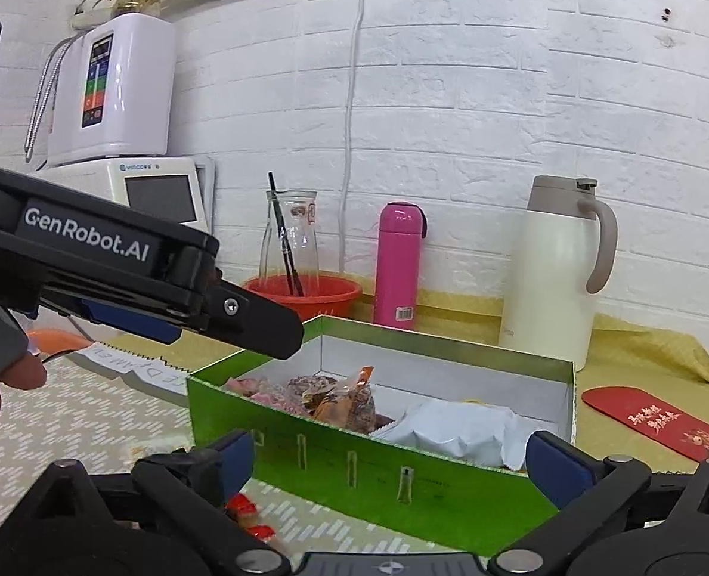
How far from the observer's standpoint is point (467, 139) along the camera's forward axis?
2.130 feet

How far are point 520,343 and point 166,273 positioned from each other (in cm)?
53.2

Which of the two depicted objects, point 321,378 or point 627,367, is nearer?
point 321,378

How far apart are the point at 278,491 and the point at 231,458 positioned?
209 mm

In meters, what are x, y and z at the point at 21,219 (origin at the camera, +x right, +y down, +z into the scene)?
(-0.081, -0.018, 0.085)

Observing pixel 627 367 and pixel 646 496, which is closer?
pixel 646 496

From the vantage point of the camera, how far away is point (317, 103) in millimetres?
740

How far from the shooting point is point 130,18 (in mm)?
628

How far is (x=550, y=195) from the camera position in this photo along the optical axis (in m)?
0.523

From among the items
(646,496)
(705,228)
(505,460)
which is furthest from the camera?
(705,228)

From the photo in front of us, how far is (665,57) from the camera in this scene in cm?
49.1

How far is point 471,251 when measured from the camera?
67.6cm

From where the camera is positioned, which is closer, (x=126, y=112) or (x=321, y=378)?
(x=321, y=378)

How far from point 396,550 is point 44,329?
87.3 cm

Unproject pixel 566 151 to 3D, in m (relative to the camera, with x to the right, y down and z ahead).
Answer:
(0.311, -0.210, 0.590)

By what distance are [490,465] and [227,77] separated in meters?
0.848

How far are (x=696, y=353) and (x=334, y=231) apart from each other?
629 millimetres

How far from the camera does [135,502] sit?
0.239 ft

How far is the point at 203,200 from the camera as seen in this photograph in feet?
2.789

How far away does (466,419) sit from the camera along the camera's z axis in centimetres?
27.9

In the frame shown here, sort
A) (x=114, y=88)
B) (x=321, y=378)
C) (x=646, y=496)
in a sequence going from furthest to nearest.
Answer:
1. (x=114, y=88)
2. (x=321, y=378)
3. (x=646, y=496)

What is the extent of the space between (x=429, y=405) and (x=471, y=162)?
1.516 ft

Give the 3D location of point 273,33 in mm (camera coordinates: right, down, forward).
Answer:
(-163, -491, 751)
